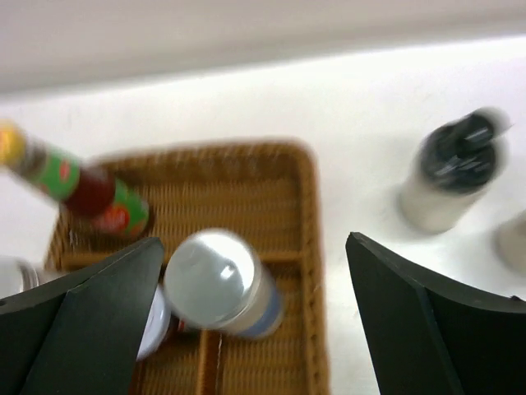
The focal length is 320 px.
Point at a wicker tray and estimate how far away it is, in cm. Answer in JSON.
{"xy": [255, 191], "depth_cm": 38.8}
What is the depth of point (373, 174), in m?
0.38
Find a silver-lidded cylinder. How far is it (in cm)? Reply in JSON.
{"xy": [219, 288], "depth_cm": 19.3}
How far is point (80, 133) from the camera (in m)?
0.50
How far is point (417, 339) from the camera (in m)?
0.08
